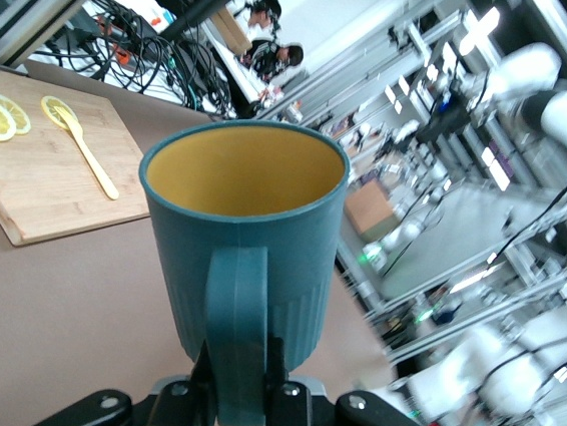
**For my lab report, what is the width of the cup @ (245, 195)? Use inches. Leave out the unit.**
2.6

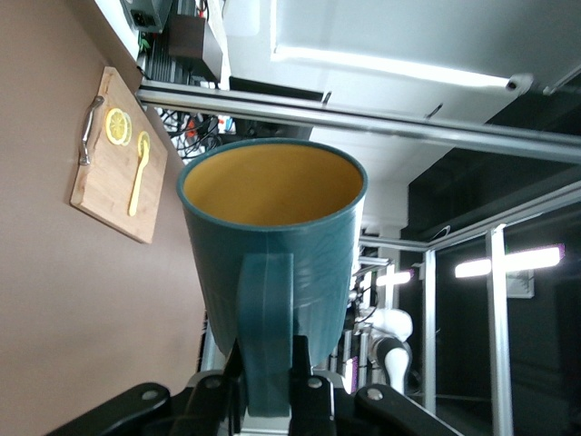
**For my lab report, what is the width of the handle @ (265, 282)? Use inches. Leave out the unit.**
0.7

